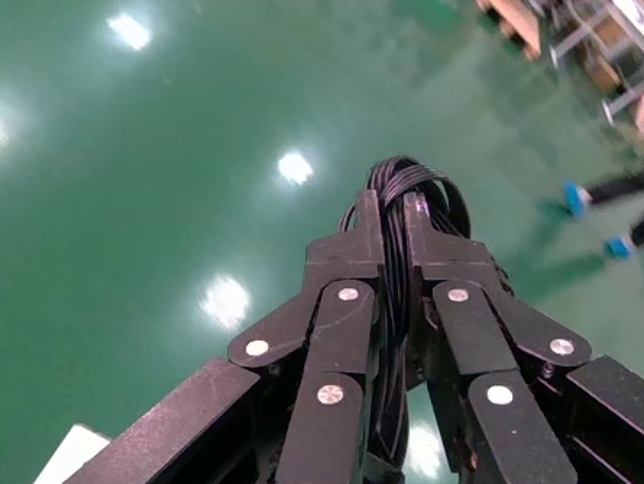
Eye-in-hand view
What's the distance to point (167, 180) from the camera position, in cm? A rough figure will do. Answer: ~204 cm
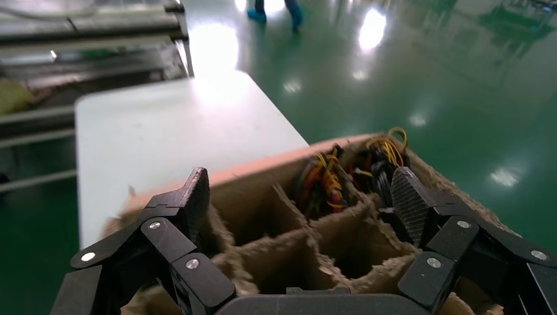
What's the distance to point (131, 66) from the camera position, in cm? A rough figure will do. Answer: ~163 cm
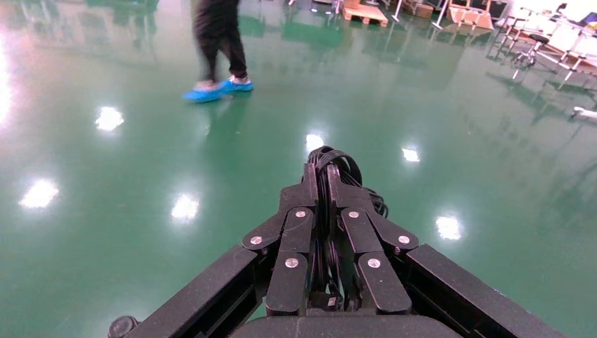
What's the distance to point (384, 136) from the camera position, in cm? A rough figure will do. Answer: ~264 cm
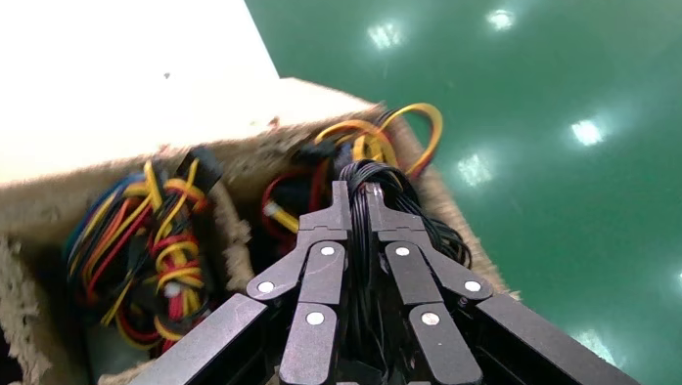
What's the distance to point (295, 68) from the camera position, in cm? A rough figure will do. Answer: ~151 cm
